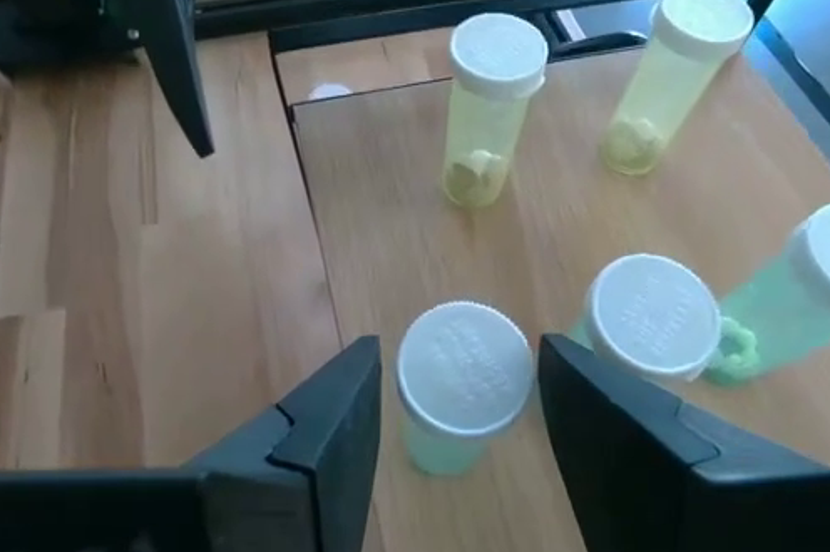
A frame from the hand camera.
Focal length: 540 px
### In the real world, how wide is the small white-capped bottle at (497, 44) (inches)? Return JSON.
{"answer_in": 0.9}

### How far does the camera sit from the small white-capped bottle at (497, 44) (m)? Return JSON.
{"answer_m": 0.147}

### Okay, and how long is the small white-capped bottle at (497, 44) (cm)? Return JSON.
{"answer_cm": 6.2}

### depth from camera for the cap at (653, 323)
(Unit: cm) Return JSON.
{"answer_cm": 10.7}

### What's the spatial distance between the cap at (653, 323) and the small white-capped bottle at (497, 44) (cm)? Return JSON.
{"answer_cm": 8.6}

